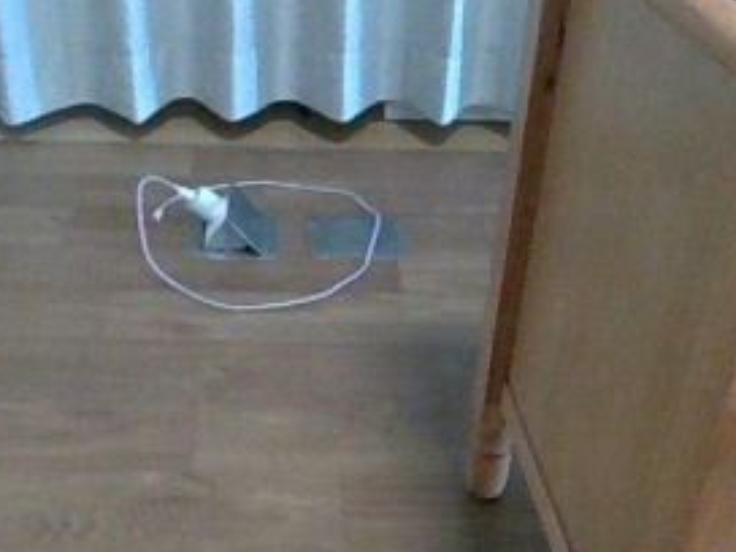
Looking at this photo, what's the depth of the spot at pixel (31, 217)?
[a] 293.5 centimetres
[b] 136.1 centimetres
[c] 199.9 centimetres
[b]
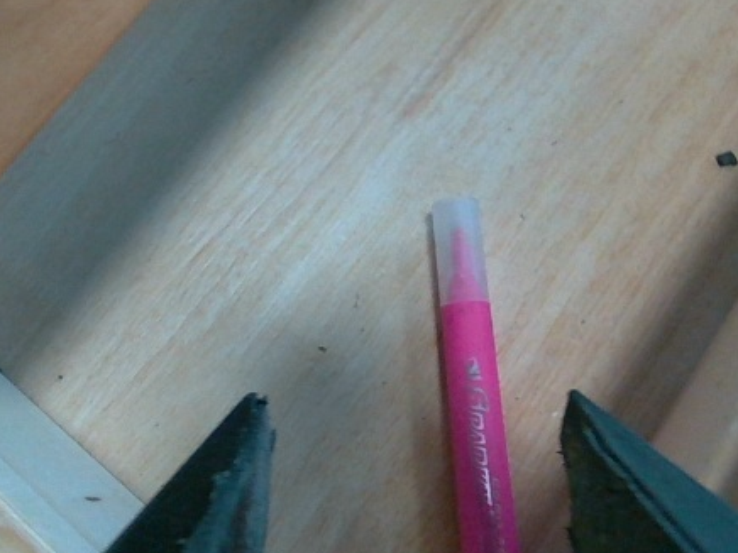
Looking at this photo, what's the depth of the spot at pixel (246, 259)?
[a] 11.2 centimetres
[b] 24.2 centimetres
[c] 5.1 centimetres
[b]
